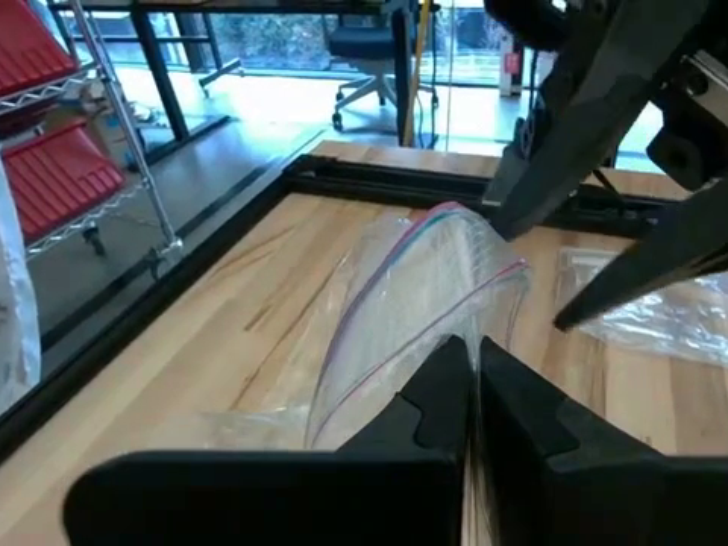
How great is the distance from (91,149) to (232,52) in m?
2.482

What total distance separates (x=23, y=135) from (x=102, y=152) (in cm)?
19.5

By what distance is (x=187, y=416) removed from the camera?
1.391 ft

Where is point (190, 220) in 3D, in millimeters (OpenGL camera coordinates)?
(-763, 232, -2268)

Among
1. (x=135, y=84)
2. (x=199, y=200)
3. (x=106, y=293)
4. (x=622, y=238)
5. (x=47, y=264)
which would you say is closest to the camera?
(x=622, y=238)

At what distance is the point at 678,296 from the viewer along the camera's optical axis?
0.466m

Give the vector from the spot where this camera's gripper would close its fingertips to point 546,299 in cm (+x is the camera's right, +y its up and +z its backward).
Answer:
(16.5, -0.7, -37.7)

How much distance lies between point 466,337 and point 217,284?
501 millimetres

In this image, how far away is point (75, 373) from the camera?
18.09 inches

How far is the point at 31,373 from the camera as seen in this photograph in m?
1.310

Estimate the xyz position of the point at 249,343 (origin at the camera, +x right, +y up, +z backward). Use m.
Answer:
(-0.109, -0.068, -0.486)

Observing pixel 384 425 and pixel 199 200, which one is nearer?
pixel 384 425

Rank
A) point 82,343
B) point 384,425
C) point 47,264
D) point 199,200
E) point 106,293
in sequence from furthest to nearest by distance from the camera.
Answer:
point 199,200 > point 47,264 > point 106,293 > point 82,343 > point 384,425

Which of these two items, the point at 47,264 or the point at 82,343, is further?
the point at 47,264

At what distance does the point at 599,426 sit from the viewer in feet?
0.203

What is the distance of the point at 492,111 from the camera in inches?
115.76

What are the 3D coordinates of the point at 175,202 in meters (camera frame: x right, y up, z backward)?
(-0.886, 0.333, -2.427)

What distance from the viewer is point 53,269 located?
201.9 cm

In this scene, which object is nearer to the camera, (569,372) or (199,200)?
(569,372)

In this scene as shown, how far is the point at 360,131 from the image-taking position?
9.475 ft

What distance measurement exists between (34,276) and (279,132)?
5.095 ft

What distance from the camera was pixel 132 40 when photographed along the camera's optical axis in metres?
3.484

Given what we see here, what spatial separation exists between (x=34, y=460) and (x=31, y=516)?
0.051m

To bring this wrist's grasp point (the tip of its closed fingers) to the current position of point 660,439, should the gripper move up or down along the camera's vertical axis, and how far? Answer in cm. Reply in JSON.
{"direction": "down", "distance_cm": 10.6}

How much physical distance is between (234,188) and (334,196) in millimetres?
1906

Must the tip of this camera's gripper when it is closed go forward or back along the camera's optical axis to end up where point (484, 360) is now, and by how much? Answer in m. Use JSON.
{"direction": "back", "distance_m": 0.019}

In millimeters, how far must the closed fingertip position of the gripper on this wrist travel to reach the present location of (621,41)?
87
